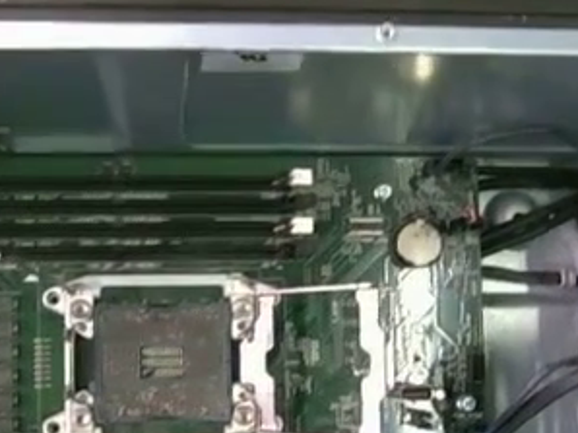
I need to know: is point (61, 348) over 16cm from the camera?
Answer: yes
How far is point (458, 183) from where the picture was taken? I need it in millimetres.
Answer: roughly 362mm
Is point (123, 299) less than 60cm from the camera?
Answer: yes
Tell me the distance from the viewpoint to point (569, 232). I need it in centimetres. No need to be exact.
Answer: roughly 39cm
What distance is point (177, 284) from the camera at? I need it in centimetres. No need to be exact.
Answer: roughly 33cm
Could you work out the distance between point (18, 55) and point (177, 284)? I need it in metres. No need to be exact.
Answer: roughly 0.15m
